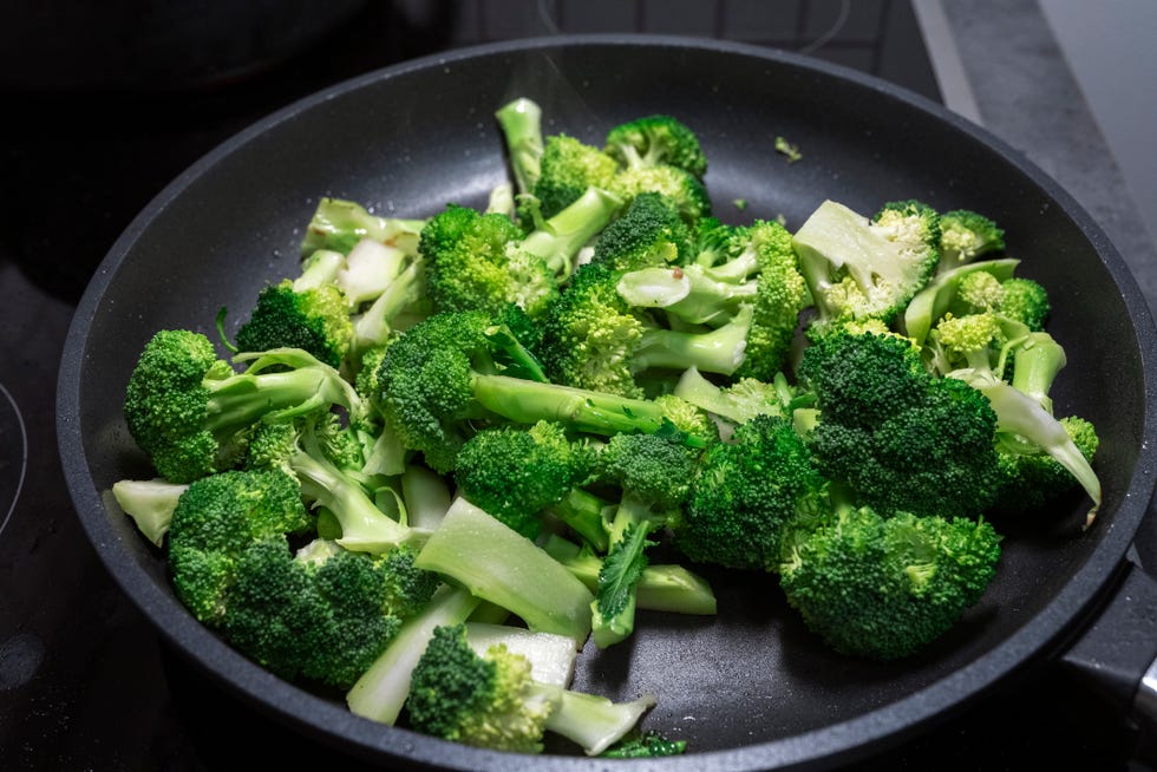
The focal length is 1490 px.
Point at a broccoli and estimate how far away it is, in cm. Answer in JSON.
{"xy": [483, 392], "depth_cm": 42.8}
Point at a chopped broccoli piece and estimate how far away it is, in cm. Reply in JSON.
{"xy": [505, 700], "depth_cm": 37.6}
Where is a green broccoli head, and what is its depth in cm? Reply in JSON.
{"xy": [888, 579], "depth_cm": 39.5}
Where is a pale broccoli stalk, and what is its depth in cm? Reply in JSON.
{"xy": [507, 571], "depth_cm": 40.4}
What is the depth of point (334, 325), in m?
0.463
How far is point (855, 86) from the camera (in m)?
0.520
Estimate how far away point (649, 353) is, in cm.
45.6
